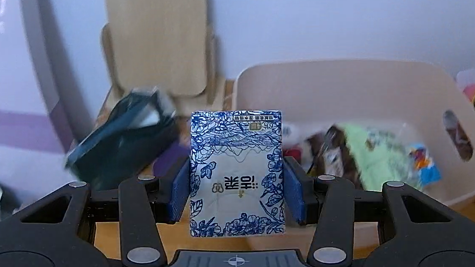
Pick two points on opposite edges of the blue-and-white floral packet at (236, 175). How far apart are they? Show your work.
True span: about 5.2 cm
Edges: (235, 111), (237, 236)
Span in the image = sqrt((237 - 235)^2 + (236 - 111)^2) = 125 px
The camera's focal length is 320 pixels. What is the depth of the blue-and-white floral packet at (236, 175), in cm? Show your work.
Distance = focal length * true span / span in the image = 320 * 5.2 / 125 = 13.3 cm
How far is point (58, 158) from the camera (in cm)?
49.5
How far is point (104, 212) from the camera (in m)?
0.086
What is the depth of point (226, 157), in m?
0.126
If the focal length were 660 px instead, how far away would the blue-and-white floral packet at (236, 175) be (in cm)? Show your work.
Distance = focal length * true span / span in the image = 660 * 5.2 / 125 = 27.5 cm
